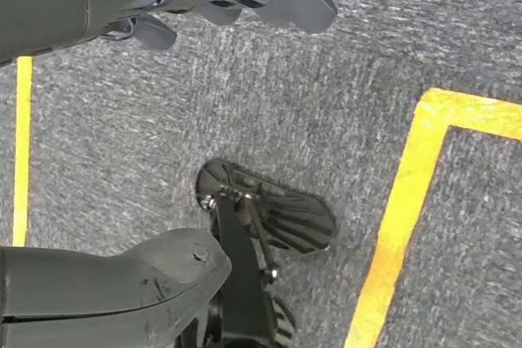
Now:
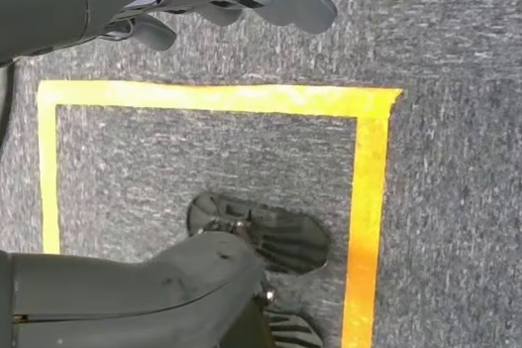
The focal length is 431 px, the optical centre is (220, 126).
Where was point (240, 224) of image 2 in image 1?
[248, 196]
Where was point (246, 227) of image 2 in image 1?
[254, 199]
